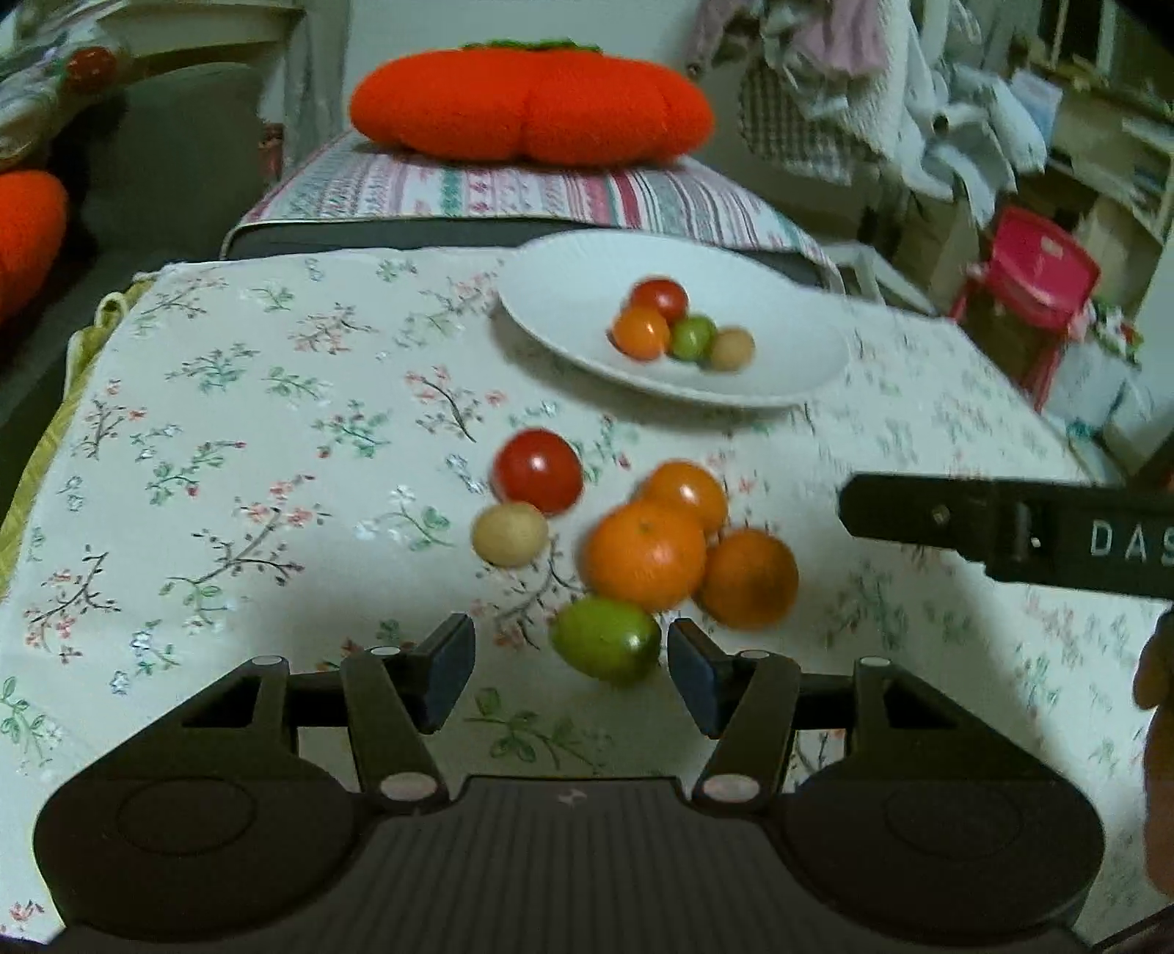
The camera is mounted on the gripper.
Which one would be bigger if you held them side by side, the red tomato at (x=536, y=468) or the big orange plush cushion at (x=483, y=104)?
big orange plush cushion

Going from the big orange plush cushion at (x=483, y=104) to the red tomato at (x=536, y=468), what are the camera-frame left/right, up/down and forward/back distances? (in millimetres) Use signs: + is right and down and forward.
(+56, +301, -142)

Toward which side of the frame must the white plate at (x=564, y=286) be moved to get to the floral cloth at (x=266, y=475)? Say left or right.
left

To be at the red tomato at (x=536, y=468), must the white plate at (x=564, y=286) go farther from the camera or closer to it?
closer

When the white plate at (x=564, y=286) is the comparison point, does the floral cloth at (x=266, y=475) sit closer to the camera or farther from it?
closer

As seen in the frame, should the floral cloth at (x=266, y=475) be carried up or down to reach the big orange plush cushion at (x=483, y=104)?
up

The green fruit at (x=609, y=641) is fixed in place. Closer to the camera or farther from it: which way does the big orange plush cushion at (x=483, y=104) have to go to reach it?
closer

